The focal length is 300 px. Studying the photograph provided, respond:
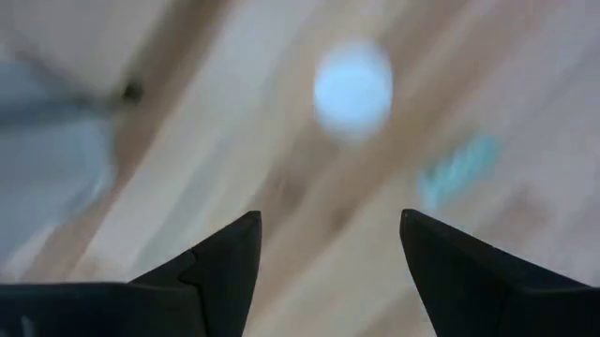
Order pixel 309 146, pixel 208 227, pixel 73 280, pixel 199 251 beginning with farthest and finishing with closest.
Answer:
pixel 73 280, pixel 208 227, pixel 309 146, pixel 199 251

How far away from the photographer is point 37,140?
0.195m

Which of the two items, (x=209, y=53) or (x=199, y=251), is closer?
(x=199, y=251)

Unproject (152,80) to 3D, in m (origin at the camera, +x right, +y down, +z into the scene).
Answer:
(-0.119, -0.072, 0.239)

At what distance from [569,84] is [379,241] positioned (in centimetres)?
18.7

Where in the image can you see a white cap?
[353,83]

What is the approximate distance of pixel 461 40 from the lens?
0.219 m

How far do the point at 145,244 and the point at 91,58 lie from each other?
167 mm

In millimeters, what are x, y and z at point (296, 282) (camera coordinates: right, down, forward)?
(-6, 104, 283)

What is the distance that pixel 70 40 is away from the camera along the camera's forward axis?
7.46 inches

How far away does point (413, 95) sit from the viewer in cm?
23.2

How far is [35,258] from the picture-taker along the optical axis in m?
0.292

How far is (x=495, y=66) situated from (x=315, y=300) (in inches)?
9.78

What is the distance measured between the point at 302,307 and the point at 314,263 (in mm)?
50

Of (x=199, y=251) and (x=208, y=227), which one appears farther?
(x=208, y=227)

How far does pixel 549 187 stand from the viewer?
24.6cm

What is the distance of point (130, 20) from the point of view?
7.26 inches

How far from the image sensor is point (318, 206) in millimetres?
261
